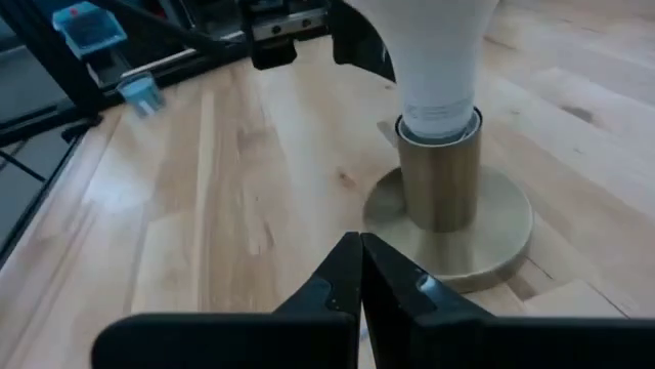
Which one is deeper in the image, the point at 494,246 or the point at 632,114?
Answer: The point at 632,114
What's the depth of the point at 252,129 in this frame in centimeters?
Answer: 36.1cm
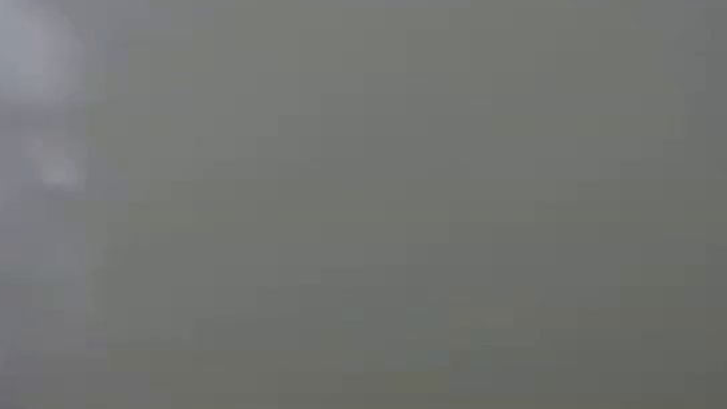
What's the depth of the point at 99,134 in this frame in centimeters?
Answer: 1.9cm
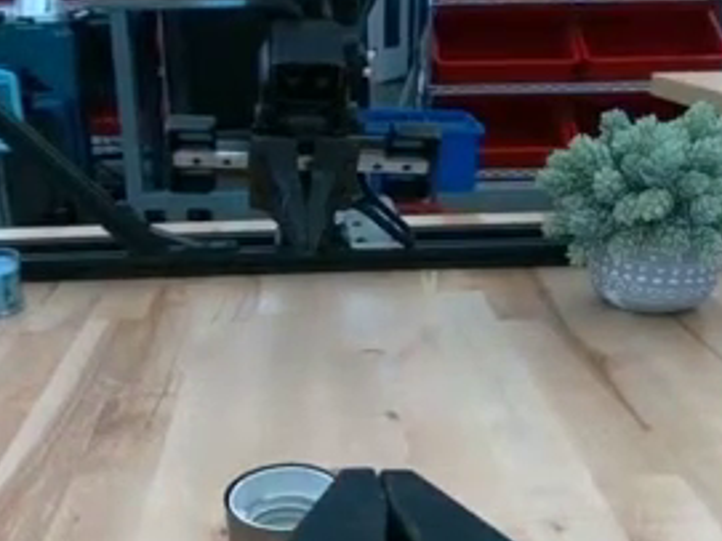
What's the depth of the point at 496,19 in this frame in centimeters?
Answer: 274.7cm
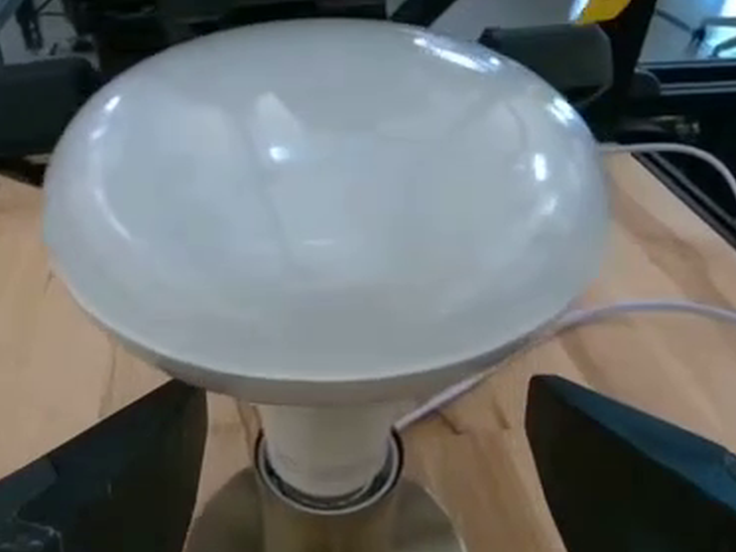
What's the depth of the point at 477,165 in this frame in centimeters?
Answer: 8.9cm
